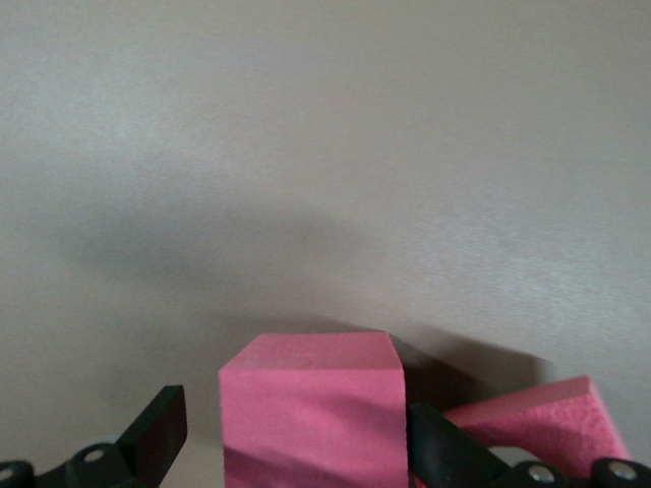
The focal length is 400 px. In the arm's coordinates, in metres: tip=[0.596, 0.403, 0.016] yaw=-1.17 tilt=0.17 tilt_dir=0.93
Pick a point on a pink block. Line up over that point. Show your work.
Pink block: pixel (312, 402)
Going straight down, the gripper lands at: (301, 388)
Offset right in the image ≈ 0.009 m
Offset up in the image ≈ 0.010 m (measured parallel to the ground, though from here the point appears below the landing spot)
Image right, in the arm's axes = (cos(yaw), sin(yaw)) = (cos(-1.17), sin(-1.17)) = (0.390, -0.921)
Image up, in the arm's axes = (-sin(yaw), cos(yaw)) = (0.921, 0.390)
Move = offset right × image right + offset up × image up = 0.009 × (0.390, -0.921) + 0.010 × (0.921, 0.390) = (0.013, -0.004) m
New position = tip + move = (0.596, 0.403) + (0.013, -0.004) = (0.609, 0.399) m
Length of the move = √(0.013² + (-0.004)²) = 0.014 m
Lined up before moving (within 0.02 m)? 0.014 < 0.02, so yes
